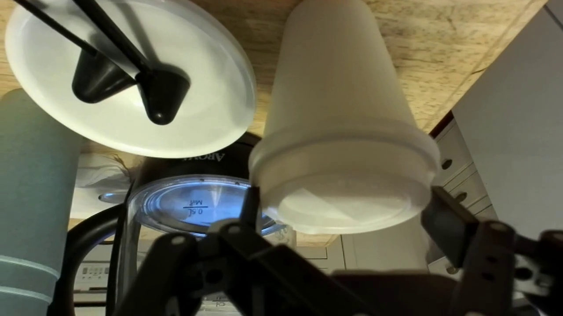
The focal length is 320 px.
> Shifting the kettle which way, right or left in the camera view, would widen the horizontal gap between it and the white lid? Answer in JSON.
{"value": "left"}
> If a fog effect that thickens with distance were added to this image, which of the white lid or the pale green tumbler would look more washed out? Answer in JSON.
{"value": "the pale green tumbler"}
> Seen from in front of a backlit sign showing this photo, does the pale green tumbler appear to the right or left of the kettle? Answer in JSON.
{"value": "left"}
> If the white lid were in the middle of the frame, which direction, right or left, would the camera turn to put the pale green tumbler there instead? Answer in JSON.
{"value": "left"}
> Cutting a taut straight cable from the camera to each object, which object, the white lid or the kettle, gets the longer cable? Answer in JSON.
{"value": "the kettle"}
